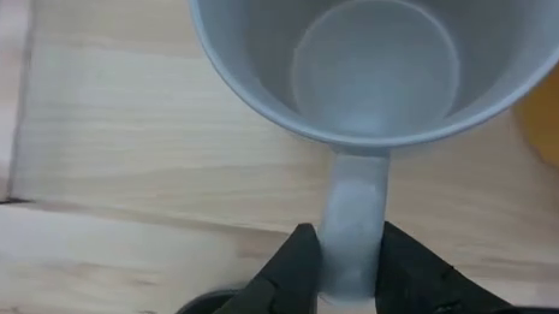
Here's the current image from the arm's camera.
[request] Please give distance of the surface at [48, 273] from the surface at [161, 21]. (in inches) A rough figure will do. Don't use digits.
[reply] Eleven inches
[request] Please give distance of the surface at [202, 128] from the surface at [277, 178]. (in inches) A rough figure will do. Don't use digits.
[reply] Two inches
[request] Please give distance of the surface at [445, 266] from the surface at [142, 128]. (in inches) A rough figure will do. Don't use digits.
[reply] Seven inches
